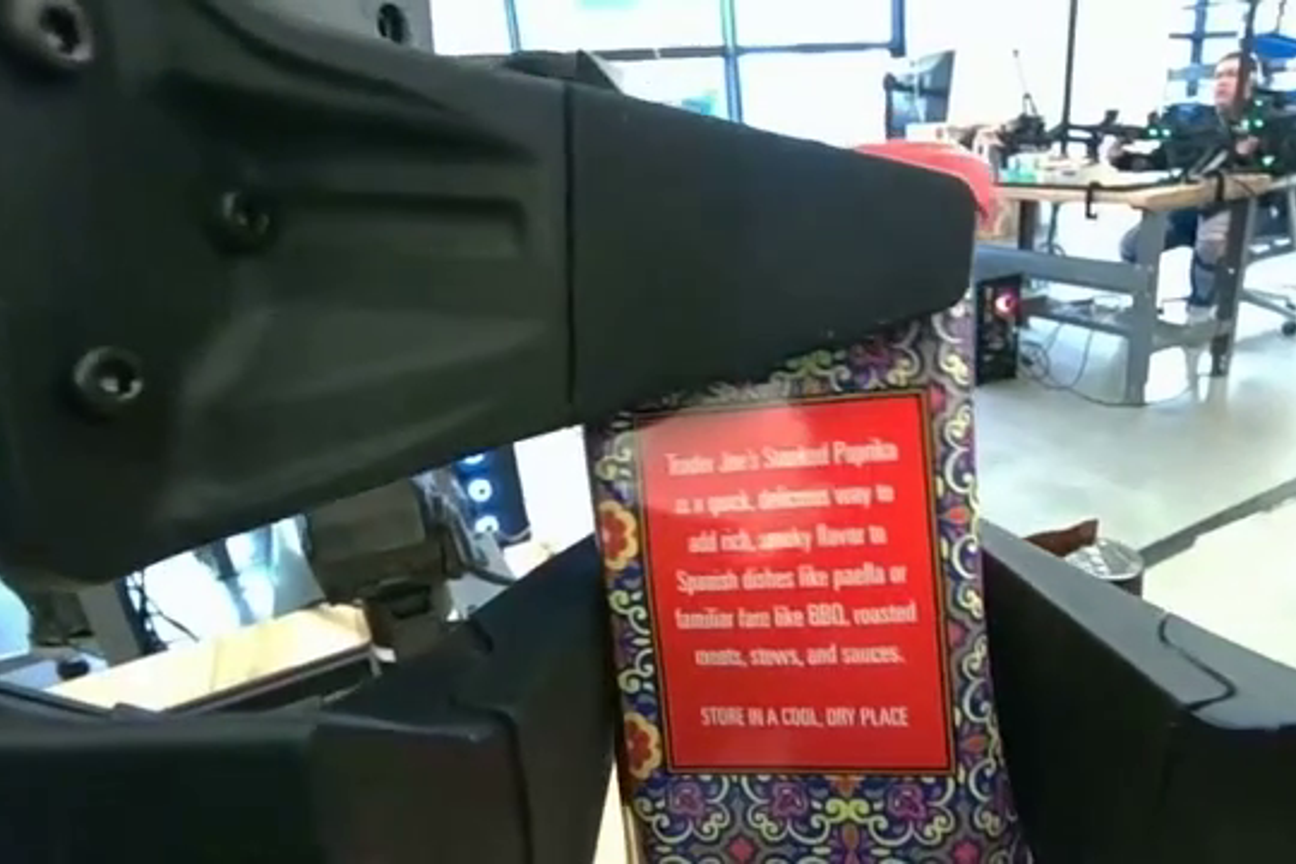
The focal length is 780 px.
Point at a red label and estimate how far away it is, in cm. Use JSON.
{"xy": [790, 517], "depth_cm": 7.9}
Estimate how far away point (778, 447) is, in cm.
7.9
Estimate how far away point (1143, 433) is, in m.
2.829
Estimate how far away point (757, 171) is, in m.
0.067
